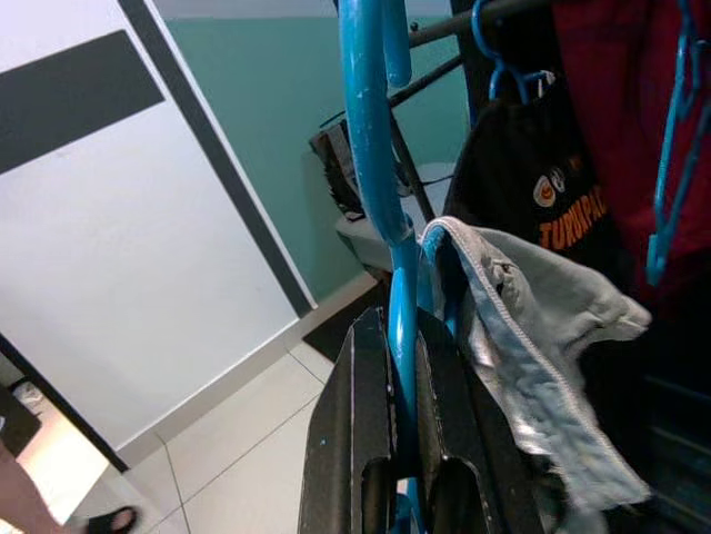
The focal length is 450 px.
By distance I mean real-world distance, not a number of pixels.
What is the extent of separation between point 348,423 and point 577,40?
462mm

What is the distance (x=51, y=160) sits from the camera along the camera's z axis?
46.62 inches

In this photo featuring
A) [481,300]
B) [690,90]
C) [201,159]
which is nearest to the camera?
[481,300]

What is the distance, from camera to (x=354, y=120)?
72mm

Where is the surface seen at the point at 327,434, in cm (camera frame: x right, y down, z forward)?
(-0.5, 2.8, 7.2)

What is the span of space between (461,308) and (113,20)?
1.427 metres

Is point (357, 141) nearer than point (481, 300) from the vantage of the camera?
Yes

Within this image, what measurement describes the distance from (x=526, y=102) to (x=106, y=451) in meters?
1.527

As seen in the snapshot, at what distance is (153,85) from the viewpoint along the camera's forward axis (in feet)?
4.175

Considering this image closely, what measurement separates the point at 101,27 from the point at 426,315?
4.727ft

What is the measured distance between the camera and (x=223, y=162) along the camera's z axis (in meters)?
1.415

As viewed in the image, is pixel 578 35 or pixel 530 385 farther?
pixel 578 35

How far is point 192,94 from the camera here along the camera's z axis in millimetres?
1329

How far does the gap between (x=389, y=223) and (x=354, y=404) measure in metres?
0.031

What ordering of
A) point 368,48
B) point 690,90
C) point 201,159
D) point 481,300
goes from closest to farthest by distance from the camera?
1. point 368,48
2. point 481,300
3. point 690,90
4. point 201,159

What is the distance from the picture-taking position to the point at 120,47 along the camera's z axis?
3.988ft

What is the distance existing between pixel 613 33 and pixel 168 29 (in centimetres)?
124.5

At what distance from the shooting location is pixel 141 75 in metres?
1.252

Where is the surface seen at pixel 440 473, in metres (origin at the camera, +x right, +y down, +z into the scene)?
(0.012, 0.031, 0.066)

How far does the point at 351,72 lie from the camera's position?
0.070m

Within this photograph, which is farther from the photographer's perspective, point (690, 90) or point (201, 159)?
point (201, 159)

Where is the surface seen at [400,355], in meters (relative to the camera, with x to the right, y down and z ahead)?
(0.008, 0.017, 0.082)

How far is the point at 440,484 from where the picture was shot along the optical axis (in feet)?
0.216
